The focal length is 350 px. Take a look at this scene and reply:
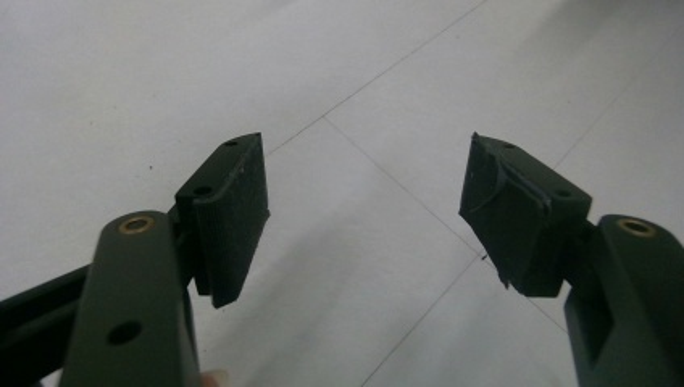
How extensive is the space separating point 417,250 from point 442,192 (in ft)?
0.098

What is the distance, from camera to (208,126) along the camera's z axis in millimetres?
164

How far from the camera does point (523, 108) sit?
0.173 meters

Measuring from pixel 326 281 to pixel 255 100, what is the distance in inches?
3.77

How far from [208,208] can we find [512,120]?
15.2cm

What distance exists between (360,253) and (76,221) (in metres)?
0.115

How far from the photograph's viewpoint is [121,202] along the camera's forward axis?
145mm

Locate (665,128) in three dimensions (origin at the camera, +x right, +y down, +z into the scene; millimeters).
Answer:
(158, -32, 170)

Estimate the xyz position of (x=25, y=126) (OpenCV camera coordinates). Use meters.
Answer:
(-0.146, -0.031, 0.160)

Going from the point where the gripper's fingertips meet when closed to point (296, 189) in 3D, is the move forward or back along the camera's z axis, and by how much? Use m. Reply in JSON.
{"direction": "forward", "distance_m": 0.043}

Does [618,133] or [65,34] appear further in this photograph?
[65,34]

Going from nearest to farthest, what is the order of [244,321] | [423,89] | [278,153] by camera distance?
[244,321]
[278,153]
[423,89]

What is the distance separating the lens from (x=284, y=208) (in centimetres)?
14.6

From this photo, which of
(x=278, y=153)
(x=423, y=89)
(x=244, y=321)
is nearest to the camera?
(x=244, y=321)

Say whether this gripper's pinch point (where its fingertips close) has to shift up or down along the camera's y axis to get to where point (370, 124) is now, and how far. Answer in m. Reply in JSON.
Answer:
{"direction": "up", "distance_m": 0.028}

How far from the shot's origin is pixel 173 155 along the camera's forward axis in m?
0.156

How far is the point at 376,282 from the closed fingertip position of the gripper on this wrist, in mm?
47

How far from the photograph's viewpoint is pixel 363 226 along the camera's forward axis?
14.4 centimetres

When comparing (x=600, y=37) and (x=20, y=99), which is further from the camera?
(x=600, y=37)

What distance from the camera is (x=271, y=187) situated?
0.151 meters

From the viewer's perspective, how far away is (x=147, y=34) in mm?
191

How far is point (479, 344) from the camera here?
0.408ft

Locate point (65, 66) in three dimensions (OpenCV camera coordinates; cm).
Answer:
(-14.2, -6.5, 17.8)

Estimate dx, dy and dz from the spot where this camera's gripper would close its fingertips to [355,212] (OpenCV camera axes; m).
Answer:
(0.001, 0.012, 0.039)

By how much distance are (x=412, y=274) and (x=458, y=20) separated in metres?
0.153

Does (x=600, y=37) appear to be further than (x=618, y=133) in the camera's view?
Yes

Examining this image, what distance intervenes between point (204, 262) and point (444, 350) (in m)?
0.089
